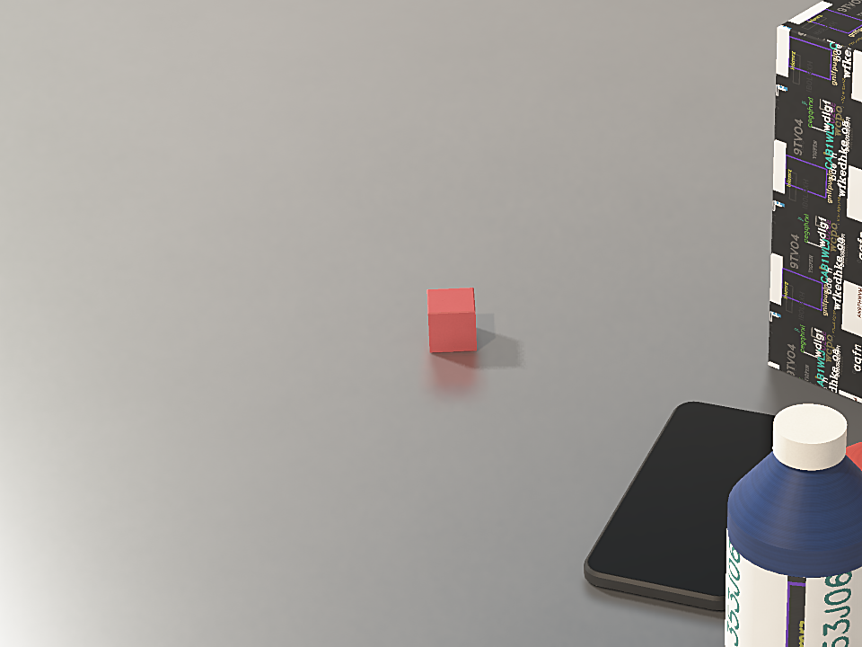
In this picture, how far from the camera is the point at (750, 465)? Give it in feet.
around 4.6 feet

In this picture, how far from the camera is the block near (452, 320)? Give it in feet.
around 4.9 feet

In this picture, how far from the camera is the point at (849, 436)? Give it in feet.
around 4.7 feet

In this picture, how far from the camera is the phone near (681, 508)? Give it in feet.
around 4.5 feet

